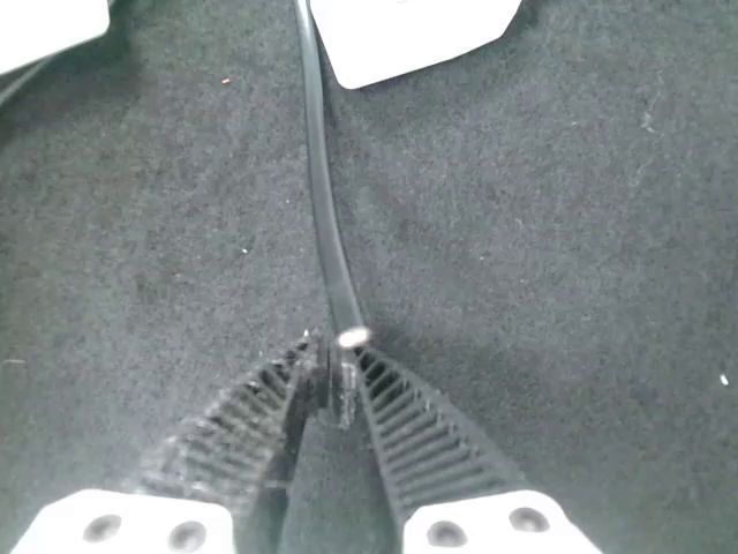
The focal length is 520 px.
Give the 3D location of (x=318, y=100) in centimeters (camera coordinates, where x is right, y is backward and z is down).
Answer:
(-1.2, -14.2, -4.6)

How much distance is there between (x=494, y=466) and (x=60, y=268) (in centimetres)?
12.1

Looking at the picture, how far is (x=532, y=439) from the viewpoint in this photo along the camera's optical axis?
135 mm

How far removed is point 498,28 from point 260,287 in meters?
0.10

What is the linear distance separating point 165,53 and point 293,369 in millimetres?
96

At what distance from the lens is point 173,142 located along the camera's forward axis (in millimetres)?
143

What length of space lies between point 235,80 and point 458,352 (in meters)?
0.10

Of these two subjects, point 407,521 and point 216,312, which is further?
point 216,312

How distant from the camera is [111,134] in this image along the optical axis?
144 millimetres

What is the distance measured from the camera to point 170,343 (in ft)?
0.46

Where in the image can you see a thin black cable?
(324, 208)

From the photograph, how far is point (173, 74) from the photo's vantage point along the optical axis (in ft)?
0.47

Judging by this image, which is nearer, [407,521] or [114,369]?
[407,521]

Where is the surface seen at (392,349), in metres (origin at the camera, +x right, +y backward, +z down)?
(0.008, -0.137, 0.021)

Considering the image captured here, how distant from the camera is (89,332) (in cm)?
14.0

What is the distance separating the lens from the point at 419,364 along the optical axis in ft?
0.45

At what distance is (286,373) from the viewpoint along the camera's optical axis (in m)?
0.11
